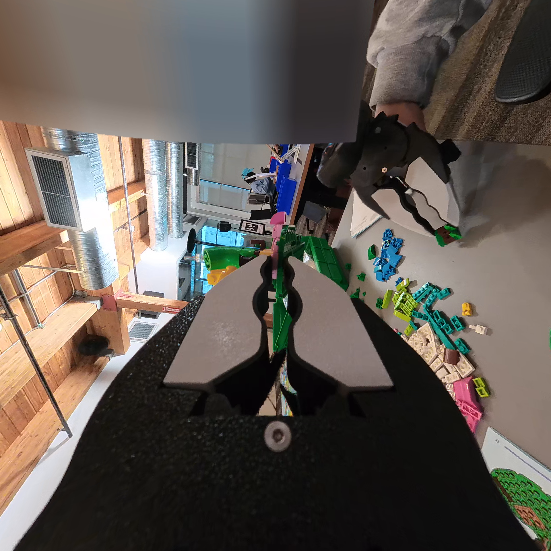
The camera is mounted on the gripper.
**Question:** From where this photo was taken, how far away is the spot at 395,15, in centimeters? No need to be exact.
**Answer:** 26 centimeters

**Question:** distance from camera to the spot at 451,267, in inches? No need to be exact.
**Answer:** 11 inches

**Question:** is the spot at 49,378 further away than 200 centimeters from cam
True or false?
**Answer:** true

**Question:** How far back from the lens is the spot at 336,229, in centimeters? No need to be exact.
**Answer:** 207 centimeters

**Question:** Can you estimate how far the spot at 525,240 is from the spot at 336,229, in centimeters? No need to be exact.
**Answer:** 193 centimeters

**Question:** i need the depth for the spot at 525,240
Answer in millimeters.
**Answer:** 213 millimeters

